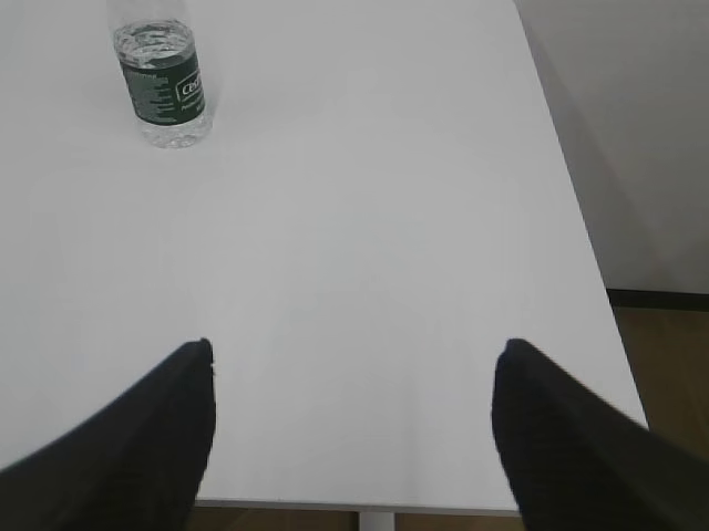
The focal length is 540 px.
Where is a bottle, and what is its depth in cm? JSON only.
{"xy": [153, 41], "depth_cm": 40.6}
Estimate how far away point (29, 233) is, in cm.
40.3
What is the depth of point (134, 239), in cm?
40.6
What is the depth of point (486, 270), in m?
0.406
